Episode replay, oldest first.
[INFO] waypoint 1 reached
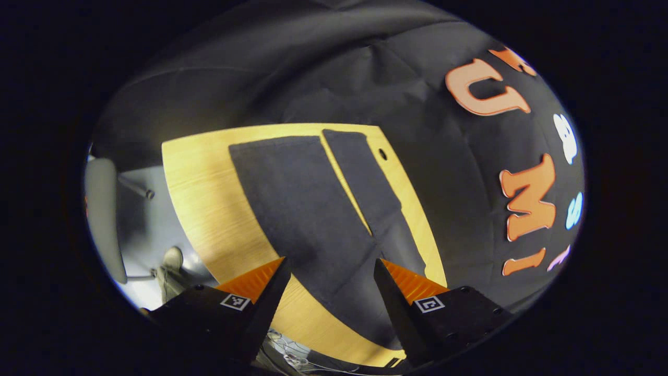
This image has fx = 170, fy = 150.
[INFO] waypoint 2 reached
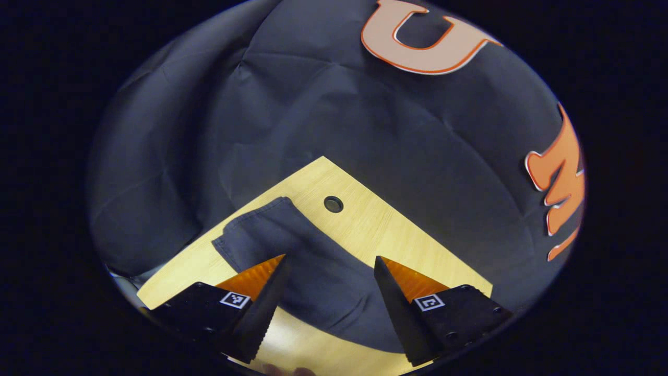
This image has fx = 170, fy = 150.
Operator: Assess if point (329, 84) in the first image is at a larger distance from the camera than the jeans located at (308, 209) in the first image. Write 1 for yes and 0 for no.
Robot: 1
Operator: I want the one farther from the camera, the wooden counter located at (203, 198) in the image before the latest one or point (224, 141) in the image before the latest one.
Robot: Point (224, 141) in the image before the latest one
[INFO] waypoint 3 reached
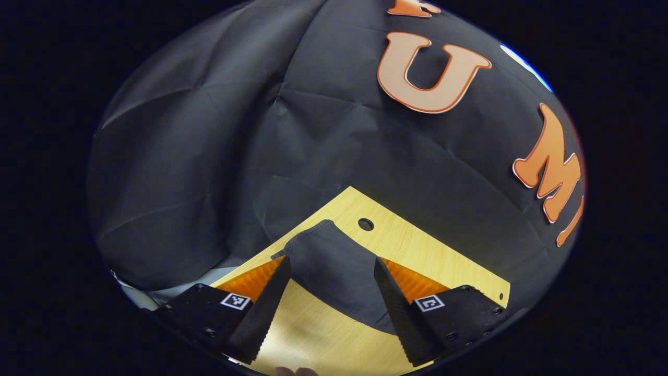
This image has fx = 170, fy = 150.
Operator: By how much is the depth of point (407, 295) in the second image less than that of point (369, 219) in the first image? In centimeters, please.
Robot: 34.0 cm
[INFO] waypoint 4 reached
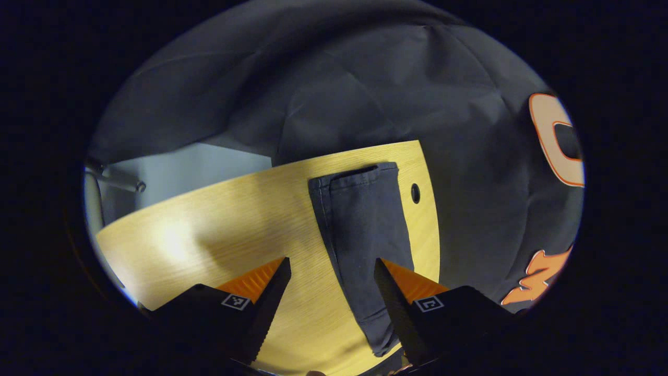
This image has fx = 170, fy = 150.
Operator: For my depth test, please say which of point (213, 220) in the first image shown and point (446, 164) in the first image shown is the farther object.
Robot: Point (446, 164) in the first image shown
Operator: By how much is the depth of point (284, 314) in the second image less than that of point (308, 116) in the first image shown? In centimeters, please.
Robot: 59.5 cm
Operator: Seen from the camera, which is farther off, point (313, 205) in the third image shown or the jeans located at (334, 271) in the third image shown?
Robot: Point (313, 205) in the third image shown
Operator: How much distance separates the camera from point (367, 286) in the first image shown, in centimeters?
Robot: 31.5 cm
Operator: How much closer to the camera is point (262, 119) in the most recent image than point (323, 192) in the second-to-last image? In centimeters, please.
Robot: 14.3 cm
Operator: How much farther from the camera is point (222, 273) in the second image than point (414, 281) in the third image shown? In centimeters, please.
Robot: 11.6 cm
